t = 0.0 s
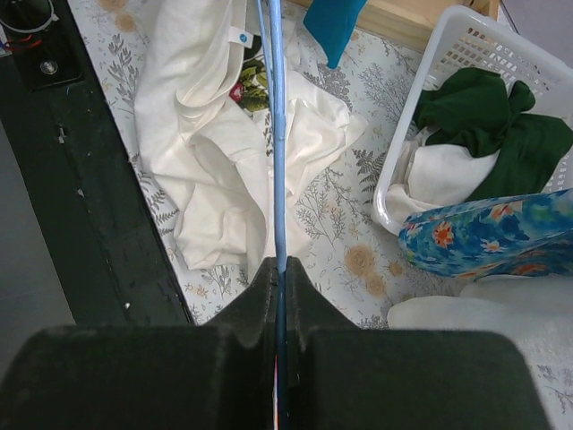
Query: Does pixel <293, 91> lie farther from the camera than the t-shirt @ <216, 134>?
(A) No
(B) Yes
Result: B
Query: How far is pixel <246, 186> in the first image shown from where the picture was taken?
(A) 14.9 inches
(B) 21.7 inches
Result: A
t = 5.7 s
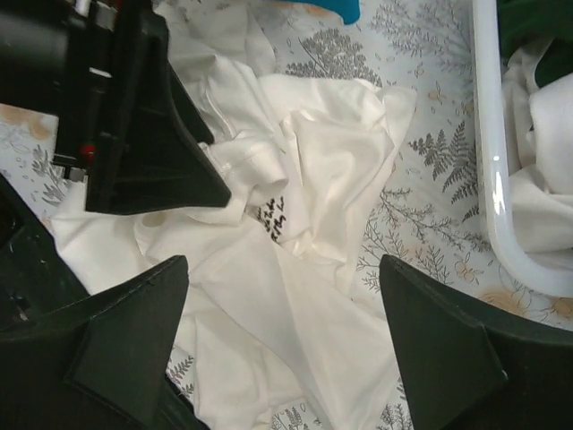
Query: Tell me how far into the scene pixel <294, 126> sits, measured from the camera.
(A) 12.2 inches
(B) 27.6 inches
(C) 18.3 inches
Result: A
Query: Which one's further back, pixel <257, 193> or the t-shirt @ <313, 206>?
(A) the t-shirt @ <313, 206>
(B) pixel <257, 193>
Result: A
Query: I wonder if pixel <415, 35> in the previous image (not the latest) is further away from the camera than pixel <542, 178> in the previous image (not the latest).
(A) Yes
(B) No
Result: A
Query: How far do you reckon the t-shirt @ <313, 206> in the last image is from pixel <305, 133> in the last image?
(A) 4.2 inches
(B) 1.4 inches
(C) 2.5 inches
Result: C
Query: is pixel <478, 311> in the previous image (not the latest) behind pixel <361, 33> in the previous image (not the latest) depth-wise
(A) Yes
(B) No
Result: B
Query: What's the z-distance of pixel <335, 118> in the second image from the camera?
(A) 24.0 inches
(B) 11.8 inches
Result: B
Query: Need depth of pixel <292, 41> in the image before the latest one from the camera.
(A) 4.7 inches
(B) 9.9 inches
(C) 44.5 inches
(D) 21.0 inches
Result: D
